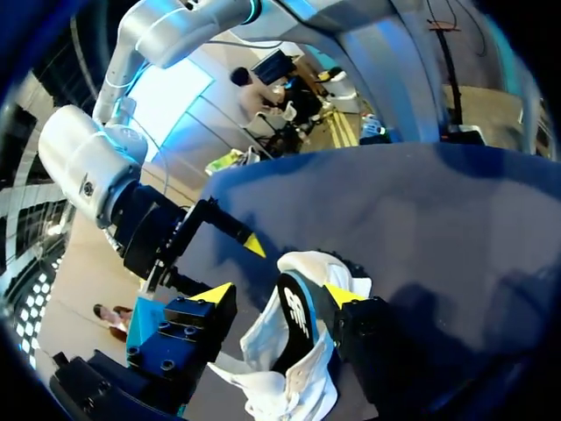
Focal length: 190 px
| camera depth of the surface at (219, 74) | 6 ft |
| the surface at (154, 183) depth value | 6 ft |
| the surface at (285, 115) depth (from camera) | 6 ft |
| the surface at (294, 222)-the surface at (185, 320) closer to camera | the surface at (185, 320) |
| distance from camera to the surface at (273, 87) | 7 ft |
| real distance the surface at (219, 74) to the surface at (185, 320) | 8 ft |
